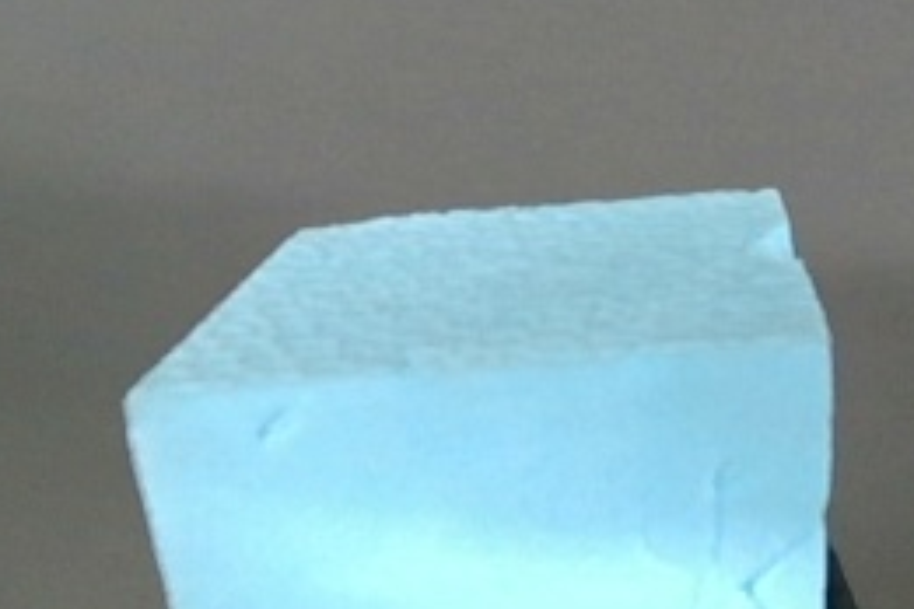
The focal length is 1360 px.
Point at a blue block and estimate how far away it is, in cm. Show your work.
Location: (485, 474)
Edges: (166, 588), (824, 588)
Apparent size = 824 - 166 = 658 px
Real size: about 5.6 cm
Distance = focal length * real size / apparent size = 1360 * 5.6 / 658 = 11.6 cm
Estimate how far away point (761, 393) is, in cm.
11.2
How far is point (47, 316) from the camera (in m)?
0.363
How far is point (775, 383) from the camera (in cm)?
11.2
